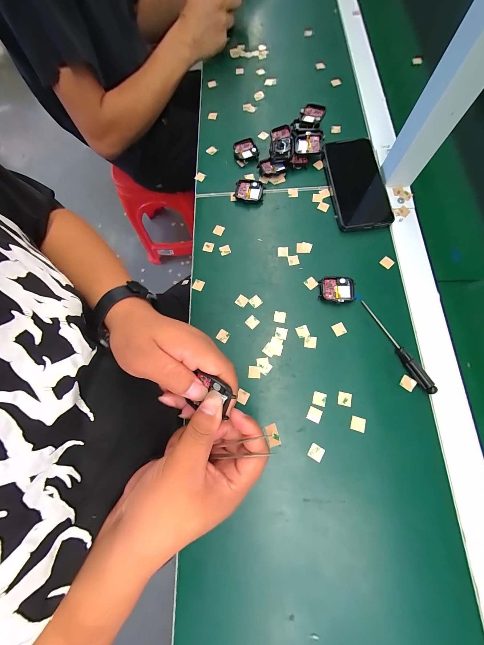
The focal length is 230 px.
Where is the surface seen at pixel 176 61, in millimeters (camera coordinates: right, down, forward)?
(-125, -499, 448)

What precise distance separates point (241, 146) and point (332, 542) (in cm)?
56.9

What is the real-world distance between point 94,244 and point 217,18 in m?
0.534

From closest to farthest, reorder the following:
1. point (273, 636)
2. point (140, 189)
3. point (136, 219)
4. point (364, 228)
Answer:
point (273, 636) → point (364, 228) → point (140, 189) → point (136, 219)

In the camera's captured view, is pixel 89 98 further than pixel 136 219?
No

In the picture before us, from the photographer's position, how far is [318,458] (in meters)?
0.270

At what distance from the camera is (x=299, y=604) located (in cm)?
23.7

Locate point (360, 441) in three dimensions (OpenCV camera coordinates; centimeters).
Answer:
(13.8, 13.8, 27.3)

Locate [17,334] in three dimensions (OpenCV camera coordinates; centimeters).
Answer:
(-15.8, 0.9, 16.5)

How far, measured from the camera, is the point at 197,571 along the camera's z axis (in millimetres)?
244

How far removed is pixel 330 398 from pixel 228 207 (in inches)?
12.90

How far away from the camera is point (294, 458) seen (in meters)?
0.273

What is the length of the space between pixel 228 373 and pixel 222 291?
161 mm

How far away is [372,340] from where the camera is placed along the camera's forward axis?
305 millimetres

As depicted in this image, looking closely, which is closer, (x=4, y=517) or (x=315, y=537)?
(x=4, y=517)

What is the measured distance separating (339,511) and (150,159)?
848 mm

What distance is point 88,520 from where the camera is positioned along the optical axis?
19.3 centimetres

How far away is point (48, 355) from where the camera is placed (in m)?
0.181

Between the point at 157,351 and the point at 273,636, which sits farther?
the point at 273,636

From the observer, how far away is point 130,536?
16.8 cm

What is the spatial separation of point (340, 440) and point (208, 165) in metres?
0.474

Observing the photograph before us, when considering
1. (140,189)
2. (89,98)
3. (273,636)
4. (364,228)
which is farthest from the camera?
(140,189)

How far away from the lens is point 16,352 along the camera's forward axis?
0.162 meters
